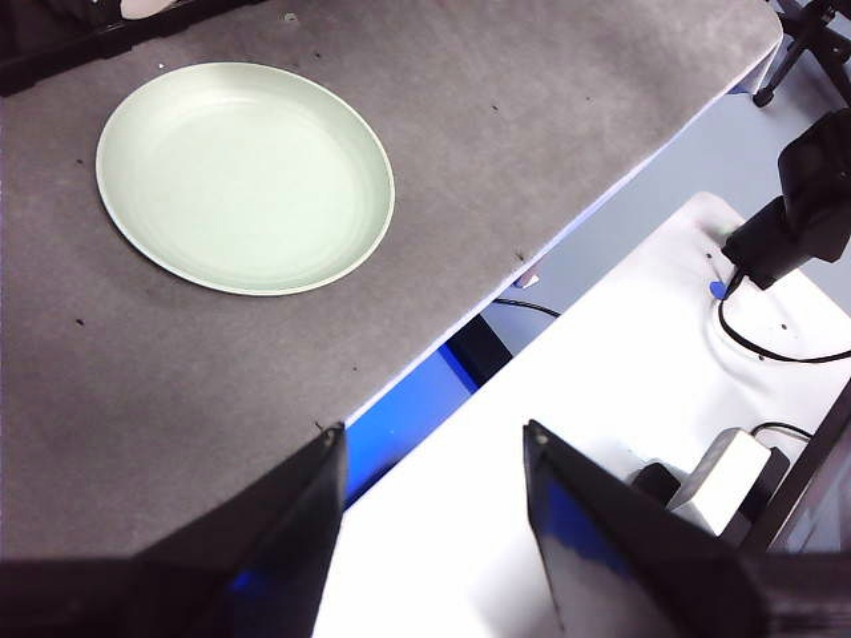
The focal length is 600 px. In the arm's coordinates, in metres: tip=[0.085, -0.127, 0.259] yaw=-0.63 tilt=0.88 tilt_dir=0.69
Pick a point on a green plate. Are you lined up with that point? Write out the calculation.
Green plate: at (246, 177)
Spot straight below the gripper: (307, 568)
Gap right in the image: about -0.070 m
Gap up in the image: about 0.263 m
Image right, in the arm's axes = (cos(yaw), sin(yaw)) = (cos(-0.63), sin(-0.63)) = (0.808, -0.589)
Image up, in the arm's axes = (-sin(yaw), cos(yaw)) = (0.589, 0.808)
Move = gap right * image right + gap up * image up = -0.070 * (0.808, -0.589) + 0.263 * (0.589, 0.808) = (0.098, 0.254) m
Goal = tip + move = (0.085, -0.127) + (0.098, 0.254) = (0.183, 0.127) m
Distance to move = sqrt(0.098^2 + 0.254^2) = 0.272 m
Lined up (within 0.02 m)? 0.272 >= 0.02, so no
